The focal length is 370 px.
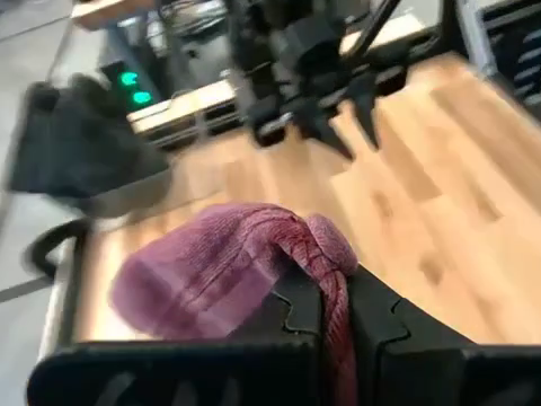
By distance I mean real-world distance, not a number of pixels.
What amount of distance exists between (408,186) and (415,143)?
0.295 feet

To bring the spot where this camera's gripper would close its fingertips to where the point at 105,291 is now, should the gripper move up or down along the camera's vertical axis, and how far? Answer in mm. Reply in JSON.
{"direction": "down", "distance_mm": 110}

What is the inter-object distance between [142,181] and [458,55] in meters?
0.620

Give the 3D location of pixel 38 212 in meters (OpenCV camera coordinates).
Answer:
(-1.353, 0.056, 2.237)

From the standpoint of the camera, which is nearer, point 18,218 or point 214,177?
point 214,177

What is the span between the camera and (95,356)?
3.6 centimetres

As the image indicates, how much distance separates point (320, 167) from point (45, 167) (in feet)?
1.273

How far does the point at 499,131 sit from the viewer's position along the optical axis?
1.749 feet

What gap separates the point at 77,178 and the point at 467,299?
1.727ft

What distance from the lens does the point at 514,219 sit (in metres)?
0.439

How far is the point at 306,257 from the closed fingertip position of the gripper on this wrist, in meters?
0.019

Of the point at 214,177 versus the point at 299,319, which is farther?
the point at 214,177

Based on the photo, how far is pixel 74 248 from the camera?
61.0 centimetres

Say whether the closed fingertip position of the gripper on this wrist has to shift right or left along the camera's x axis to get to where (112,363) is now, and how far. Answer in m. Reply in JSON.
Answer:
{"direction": "left", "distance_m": 0.034}

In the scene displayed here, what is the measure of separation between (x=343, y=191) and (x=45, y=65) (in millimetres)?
4057

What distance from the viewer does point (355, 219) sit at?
1.671 feet

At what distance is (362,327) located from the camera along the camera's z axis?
66mm

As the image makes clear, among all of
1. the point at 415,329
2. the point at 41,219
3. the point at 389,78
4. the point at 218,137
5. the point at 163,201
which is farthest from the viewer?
the point at 41,219

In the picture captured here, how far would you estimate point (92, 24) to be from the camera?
1.537 m

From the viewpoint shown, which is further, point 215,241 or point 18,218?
point 18,218

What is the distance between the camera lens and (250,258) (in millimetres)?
103

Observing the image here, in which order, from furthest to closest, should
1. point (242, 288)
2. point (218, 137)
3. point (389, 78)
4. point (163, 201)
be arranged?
point (218, 137) → point (163, 201) → point (389, 78) → point (242, 288)

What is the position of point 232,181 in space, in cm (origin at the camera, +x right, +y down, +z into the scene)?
(-6.3, -3.8, 63.1)

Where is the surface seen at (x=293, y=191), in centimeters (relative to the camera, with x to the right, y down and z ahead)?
(3.7, -1.9, 57.6)

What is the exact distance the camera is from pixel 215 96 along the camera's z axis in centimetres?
79.0

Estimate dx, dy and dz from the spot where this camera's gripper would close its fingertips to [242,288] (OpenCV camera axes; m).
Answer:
(-0.027, 0.004, -0.002)

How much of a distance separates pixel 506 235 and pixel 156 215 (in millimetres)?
524
